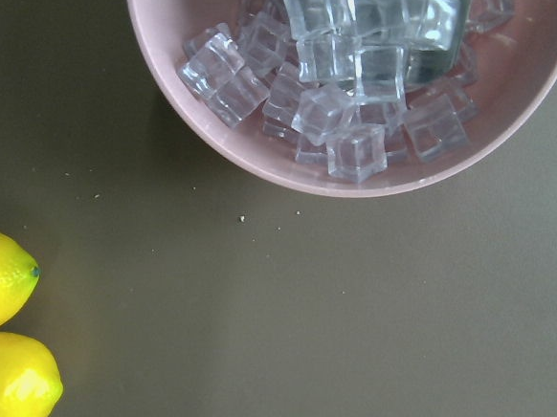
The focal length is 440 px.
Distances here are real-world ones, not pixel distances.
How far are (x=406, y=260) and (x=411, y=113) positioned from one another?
11.5 cm

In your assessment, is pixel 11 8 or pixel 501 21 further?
pixel 11 8

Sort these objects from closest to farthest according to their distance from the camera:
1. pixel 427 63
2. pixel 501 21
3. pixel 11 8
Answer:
pixel 427 63, pixel 501 21, pixel 11 8

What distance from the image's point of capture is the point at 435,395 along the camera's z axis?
305 mm

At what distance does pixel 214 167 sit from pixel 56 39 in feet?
0.437

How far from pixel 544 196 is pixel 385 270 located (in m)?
0.114

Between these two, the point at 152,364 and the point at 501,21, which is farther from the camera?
the point at 152,364

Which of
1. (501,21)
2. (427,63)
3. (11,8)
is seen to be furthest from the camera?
(11,8)

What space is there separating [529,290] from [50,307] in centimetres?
32.5

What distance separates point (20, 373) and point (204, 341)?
11.0 cm

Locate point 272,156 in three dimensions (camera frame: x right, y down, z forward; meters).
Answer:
(-0.003, -0.028, 0.235)

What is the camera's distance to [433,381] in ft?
0.996

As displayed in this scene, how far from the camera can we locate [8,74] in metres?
0.290

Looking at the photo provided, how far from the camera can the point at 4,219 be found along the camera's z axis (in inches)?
11.79

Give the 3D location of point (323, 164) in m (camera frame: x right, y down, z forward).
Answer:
(0.024, -0.023, 0.232)

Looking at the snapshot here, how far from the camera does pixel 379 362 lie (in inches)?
11.94

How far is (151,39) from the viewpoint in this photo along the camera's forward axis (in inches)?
7.77

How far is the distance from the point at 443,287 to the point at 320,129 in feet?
0.504

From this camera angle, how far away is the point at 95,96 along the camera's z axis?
0.953 ft

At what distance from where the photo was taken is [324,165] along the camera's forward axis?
231 millimetres

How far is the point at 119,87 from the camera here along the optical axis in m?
0.290

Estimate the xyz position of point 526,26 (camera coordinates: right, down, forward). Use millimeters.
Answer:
(125, -92, 221)

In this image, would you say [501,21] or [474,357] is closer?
[501,21]
